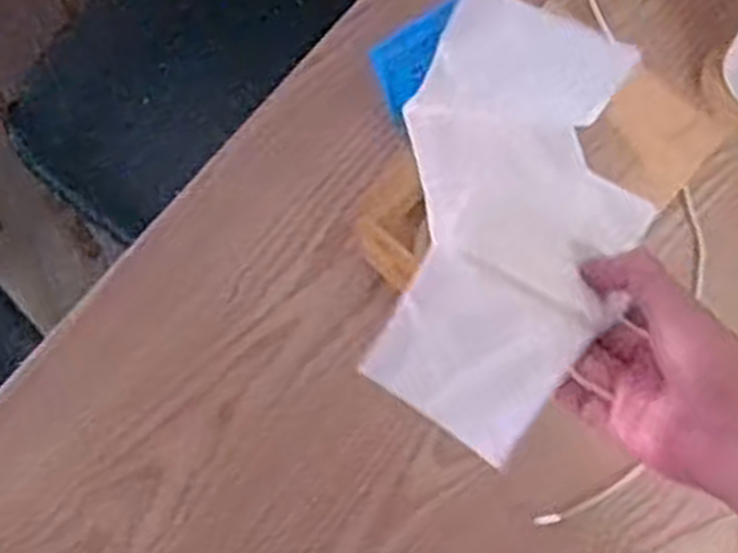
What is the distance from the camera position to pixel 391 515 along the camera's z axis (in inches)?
27.42

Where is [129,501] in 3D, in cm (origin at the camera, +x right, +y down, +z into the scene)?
(-16.3, 15.3, 70.7)

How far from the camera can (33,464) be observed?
70.6 cm

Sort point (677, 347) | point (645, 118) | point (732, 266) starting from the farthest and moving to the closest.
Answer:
point (732, 266) → point (645, 118) → point (677, 347)

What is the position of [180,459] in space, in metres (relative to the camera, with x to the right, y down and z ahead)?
(-0.130, 0.126, 0.719)

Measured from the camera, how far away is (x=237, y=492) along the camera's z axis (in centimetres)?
71.0

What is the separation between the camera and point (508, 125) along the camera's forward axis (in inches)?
21.64

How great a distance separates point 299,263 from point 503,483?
206 mm

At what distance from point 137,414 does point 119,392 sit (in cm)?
2.0

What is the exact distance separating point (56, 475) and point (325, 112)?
1.030 ft

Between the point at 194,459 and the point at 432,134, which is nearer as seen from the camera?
the point at 432,134

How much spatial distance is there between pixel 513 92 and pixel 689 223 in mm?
290

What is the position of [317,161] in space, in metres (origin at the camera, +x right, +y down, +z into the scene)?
(-0.037, -0.080, 0.755)

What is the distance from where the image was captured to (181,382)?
2.407 feet

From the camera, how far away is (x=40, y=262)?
1.337 m

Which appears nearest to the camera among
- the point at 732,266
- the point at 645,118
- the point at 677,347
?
the point at 677,347

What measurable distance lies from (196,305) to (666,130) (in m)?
0.334

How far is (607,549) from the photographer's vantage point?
0.697 meters

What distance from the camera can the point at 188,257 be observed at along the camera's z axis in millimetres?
750

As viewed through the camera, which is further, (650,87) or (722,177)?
(722,177)

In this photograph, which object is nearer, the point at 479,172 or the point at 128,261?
the point at 479,172

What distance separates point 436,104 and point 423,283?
0.090 meters

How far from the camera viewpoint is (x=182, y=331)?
2.434 ft
